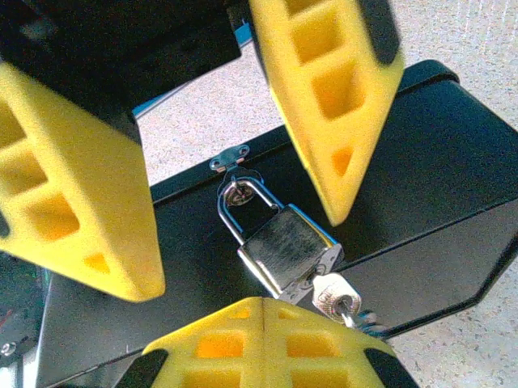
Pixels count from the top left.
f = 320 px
Before approaching the padlock seen at (288,247), the arm must first move 0.009 m to the right and 0.006 m up.
The horizontal offset in the image from the tool tip to the key seen at (332,296) is 0.023 m to the right.
From the end effector fingertips to the black box seen at (421,170) it is 0.087 m.
The gripper's remaining advance to be level with the padlock seen at (288,247) is 0.025 m.
